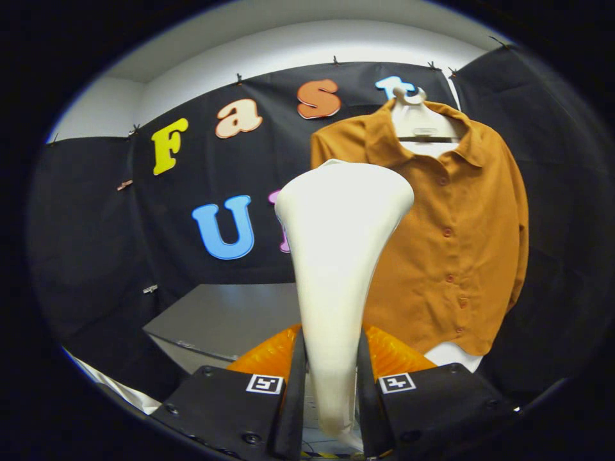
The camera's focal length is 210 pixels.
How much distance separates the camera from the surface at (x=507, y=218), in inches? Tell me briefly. The distance from the camera to the surface at (x=507, y=218) is 9 inches.
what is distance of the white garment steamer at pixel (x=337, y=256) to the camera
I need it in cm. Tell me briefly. The z-distance from the camera to the white garment steamer at pixel (x=337, y=256) is 11 centimeters.
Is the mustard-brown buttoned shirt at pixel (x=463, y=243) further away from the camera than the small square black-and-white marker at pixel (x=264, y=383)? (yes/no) yes
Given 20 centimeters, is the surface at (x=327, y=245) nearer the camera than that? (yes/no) yes
